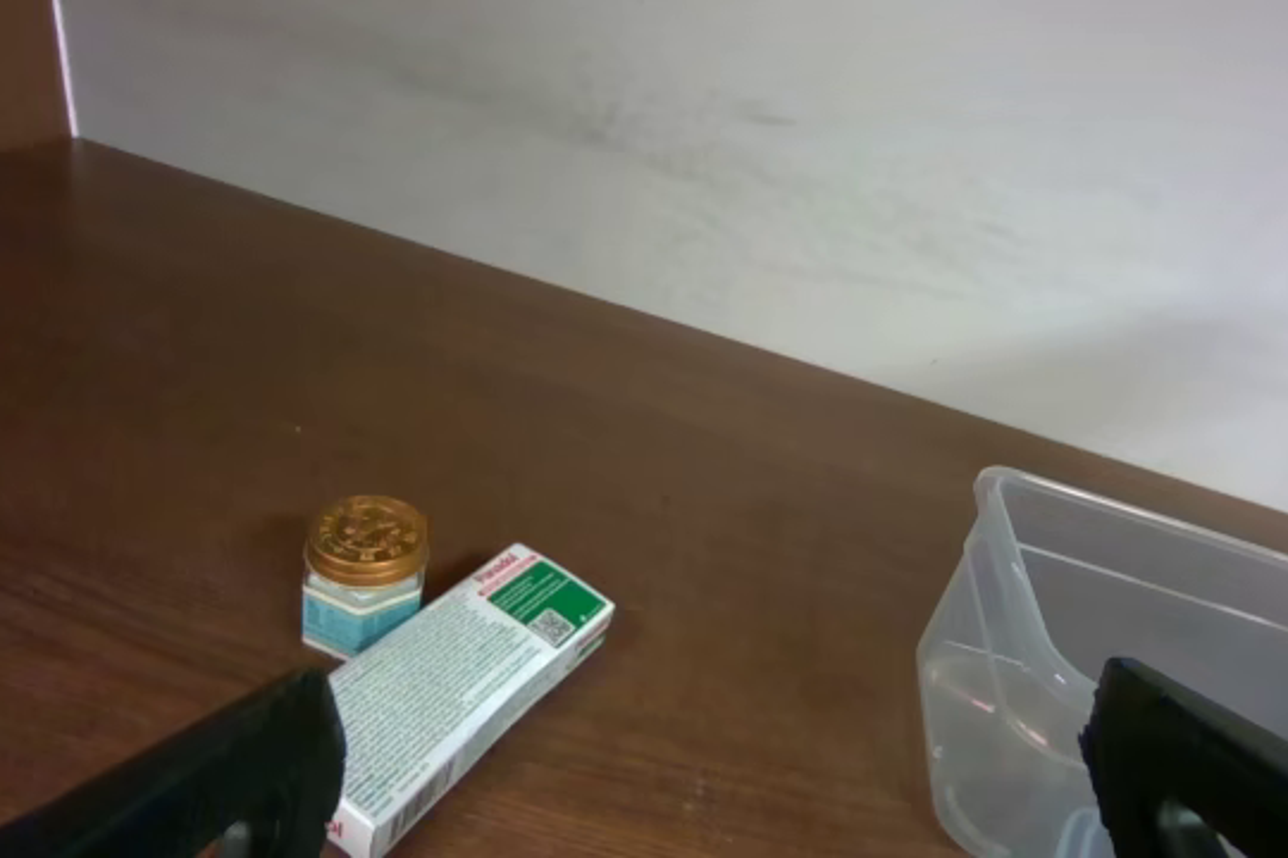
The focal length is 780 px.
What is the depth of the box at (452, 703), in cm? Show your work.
Real span ≈ 5.0 cm
Opposite edges: (387, 637), (491, 743)
Span in the image = √((491 − 387)² + (743 − 637)²) = 148 px
Depth = focal length × real span ÷ span in the image = 780 × 5.0 ÷ 148 = 26.4 cm
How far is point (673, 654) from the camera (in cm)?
32.9
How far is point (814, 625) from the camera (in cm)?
36.9
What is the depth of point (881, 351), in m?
0.635
